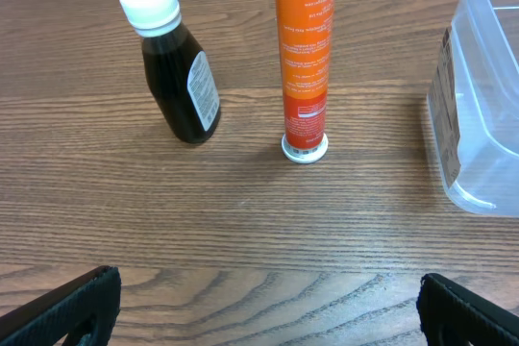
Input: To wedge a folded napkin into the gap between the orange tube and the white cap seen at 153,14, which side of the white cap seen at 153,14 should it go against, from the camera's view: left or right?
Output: right
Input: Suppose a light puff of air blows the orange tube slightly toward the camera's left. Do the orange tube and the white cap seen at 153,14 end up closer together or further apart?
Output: closer together
